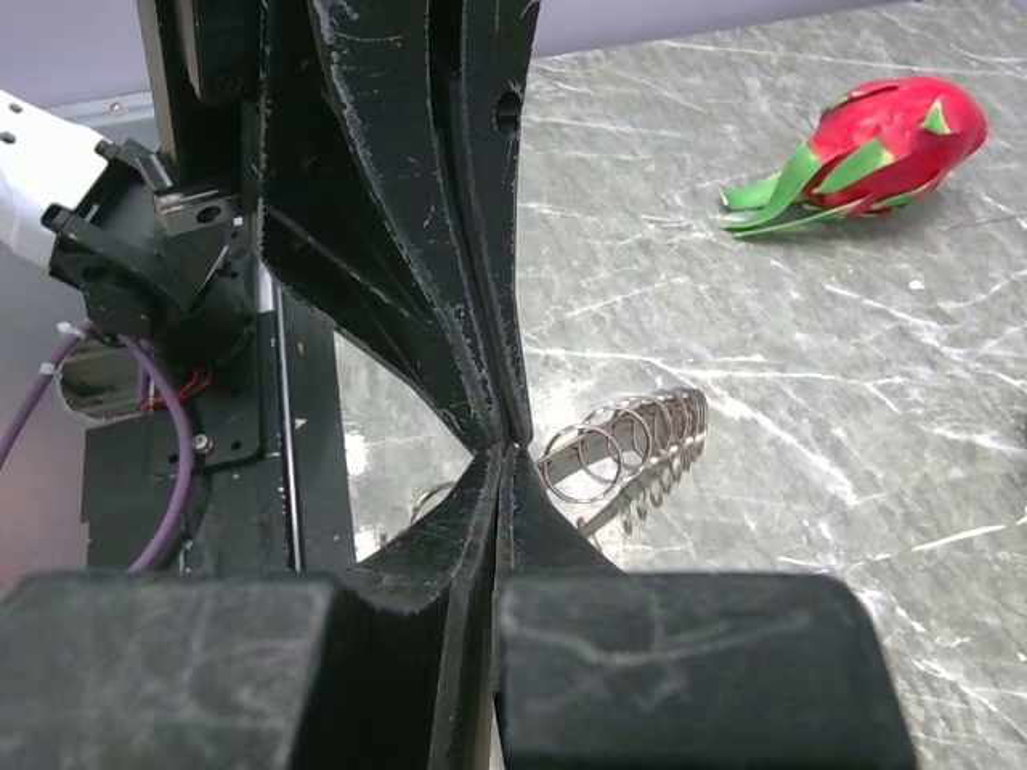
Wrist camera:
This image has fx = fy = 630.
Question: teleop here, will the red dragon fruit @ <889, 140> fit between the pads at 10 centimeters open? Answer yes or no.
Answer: Yes

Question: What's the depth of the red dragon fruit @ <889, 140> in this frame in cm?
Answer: 43.1

